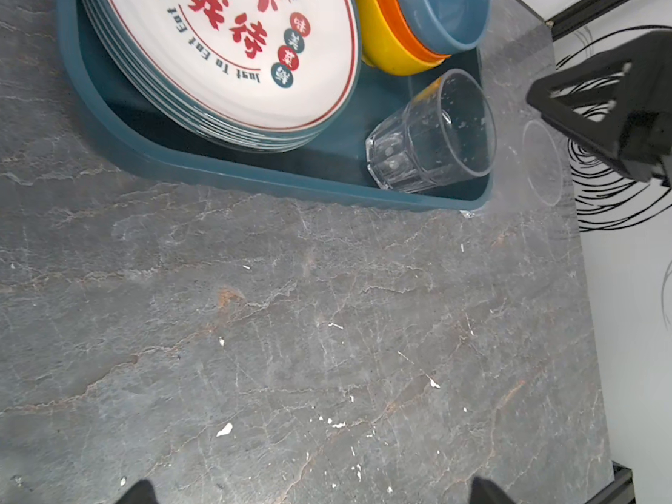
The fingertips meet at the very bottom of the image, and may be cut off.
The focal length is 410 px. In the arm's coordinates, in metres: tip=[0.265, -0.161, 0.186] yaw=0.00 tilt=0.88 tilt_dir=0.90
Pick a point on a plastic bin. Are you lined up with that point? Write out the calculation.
Plastic bin: pixel (217, 166)
Going straight down, the gripper lands at: (122, 410)
Offset right in the image ≈ 0.020 m
Offset up in the image ≈ 0.120 m
Image right, in the arm's axes = (cos(yaw), sin(yaw)) = (cos(0.00), sin(0.00)) = (1.000, 0.000)
Image up, in the arm's axes = (-sin(yaw), cos(yaw)) = (0.000, 1.000)
Move = offset right × image right + offset up × image up = 0.020 × (1.000, 0.000) + 0.120 × (0.000, 1.000) = (0.020, 0.120) m
New position = tip + move = (0.265, -0.161) + (0.020, 0.120) = (0.285, -0.041) m
Distance to move = √(0.020² + 0.120²) = 0.122 m
Lined up (within 0.02 m)? 0.122 ≥ 0.02, so no
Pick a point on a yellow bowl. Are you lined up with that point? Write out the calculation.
Yellow bowl: pixel (386, 55)
Going straight down, the gripper lands at: (122, 410)
Offset right in the image ≈ 0.183 m
Offset up in the image ≈ 0.268 m
Image right, in the arm's axes = (cos(yaw), sin(yaw)) = (cos(0.00), sin(0.00)) = (1.000, 0.000)
Image up, in the arm's axes = (-sin(yaw), cos(yaw)) = (0.000, 1.000)
Move = offset right × image right + offset up × image up = 0.183 × (1.000, 0.000) + 0.268 × (0.000, 1.000) = (0.183, 0.268) m
New position = tip + move = (0.265, -0.161) + (0.183, 0.268) = (0.448, 0.107) m
Distance to move = √(0.183² + 0.268²) = 0.325 m
Lined up (within 0.02 m)? 0.325 ≥ 0.02, so no
